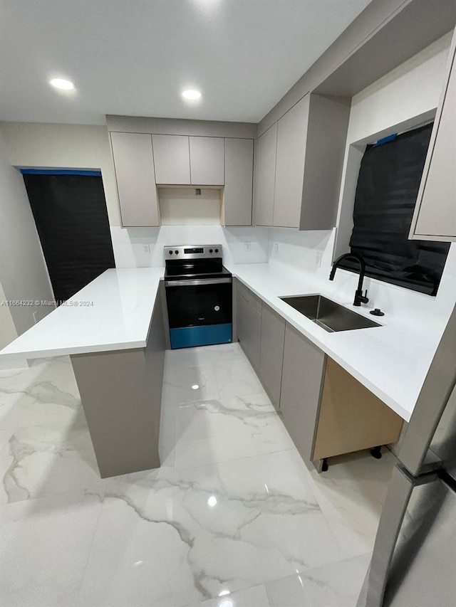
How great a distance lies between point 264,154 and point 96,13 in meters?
1.55

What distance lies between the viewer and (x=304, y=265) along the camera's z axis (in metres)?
2.25

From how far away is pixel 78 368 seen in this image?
3.85ft

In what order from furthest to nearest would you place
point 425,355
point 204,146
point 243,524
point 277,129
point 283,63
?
point 204,146 → point 277,129 → point 283,63 → point 243,524 → point 425,355

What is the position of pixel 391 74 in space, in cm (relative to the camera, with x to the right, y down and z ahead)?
(91, -128, 135)

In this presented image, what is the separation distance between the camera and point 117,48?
1.34 m

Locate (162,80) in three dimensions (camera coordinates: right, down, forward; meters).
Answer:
(-0.45, -1.52, 1.65)

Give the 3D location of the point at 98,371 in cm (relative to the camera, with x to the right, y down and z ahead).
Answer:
(-64, 34, 120)

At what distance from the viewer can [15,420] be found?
187cm

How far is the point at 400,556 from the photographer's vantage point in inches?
22.2

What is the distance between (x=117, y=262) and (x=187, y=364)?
1444 millimetres

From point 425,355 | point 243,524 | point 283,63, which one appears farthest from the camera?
point 283,63

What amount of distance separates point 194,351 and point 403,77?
8.67ft

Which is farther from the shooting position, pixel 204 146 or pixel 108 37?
pixel 204 146

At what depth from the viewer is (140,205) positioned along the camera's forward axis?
8.01 feet

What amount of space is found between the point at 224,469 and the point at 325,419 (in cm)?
70

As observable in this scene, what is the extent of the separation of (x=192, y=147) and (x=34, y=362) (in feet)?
9.10

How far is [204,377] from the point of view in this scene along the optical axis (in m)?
2.32

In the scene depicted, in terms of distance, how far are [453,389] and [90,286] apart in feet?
7.77

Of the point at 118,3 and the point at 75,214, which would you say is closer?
the point at 118,3

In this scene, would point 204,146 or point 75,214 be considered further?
point 75,214

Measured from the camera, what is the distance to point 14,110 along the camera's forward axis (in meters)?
2.08

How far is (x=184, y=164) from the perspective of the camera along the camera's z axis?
2424 millimetres
